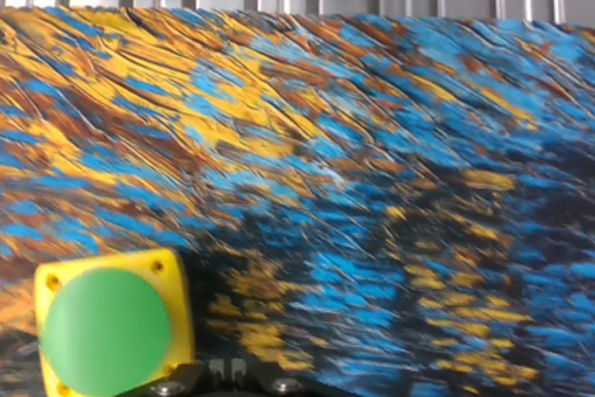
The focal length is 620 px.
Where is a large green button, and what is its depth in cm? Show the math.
Location: (106, 333)
Opposite edges: (48, 360), (162, 303)
Apparent size = √((162 - 48)² + (360 - 303)²) = 127 px
Real size ≈ 5.8 cm
Distance from the camera = focal length × real size / apparent size = 620 × 5.8 / 127 = 28.3 cm
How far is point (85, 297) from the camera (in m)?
0.29
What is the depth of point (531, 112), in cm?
39.8
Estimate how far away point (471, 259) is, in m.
0.39
